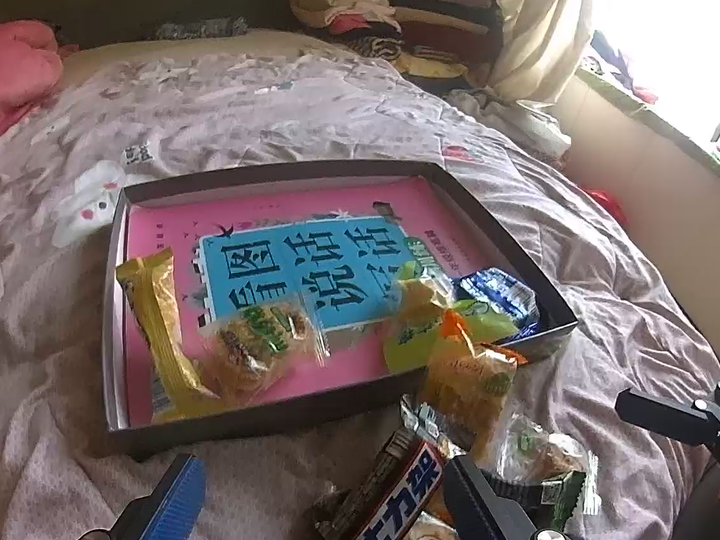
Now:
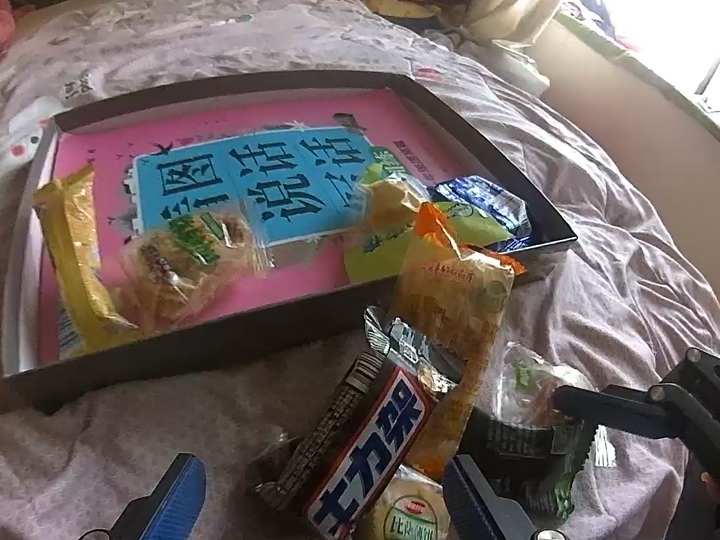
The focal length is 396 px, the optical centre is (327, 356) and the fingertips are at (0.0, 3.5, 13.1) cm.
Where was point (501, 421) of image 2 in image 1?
[502, 480]
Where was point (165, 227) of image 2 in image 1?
[240, 314]
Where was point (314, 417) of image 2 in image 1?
[359, 475]
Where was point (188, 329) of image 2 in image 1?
[263, 404]
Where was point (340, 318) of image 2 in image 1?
[378, 397]
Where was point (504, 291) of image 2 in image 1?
[507, 379]
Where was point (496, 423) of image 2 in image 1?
[497, 481]
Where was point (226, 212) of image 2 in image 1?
[288, 304]
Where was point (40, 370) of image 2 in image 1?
[140, 429]
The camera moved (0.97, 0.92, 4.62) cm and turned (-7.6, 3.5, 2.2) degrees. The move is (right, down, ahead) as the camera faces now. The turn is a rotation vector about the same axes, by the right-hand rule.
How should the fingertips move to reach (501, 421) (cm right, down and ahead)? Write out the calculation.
In image 1: (502, 480)
Lens distortion: too large to triangulate
Estimated depth: about 14.7 cm
Right of the camera: about 7.0 cm
Down from the camera: about 2.6 cm
From the fingertips = (right, down, depth) - fingertips = (7.0, 2.6, 14.7) - (0.0, 3.5, 13.1) = (7.0, -0.9, 1.6) cm
Between the fingers? no
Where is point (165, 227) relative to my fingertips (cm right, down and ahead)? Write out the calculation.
In image 1: (240, 314)
Lens distortion: too large to triangulate
Estimated depth: about 15.6 cm
Right of the camera: about -7.1 cm
Down from the camera: about -5.6 cm
From the fingertips = (right, down, depth) - fingertips = (-7.1, -5.6, 15.6) - (0.0, 3.5, 13.1) = (-7.1, -9.1, 2.5) cm
Between the fingers? no
